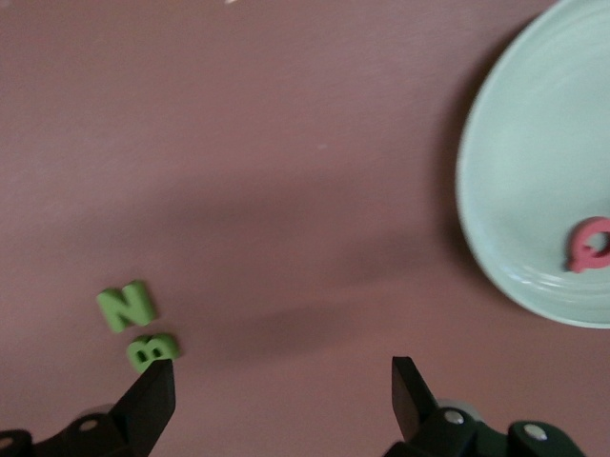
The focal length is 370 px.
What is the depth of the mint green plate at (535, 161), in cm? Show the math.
True size ≈ 15.9 cm
Edges: (533, 22), (533, 310)
Apparent size = 310 - 22 = 288 px
Distance from the camera = focal length * true size / apparent size = 370 * 15.9 / 288 = 20.4 cm
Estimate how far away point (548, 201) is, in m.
0.227
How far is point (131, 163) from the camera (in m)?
0.235
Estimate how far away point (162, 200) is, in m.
0.241
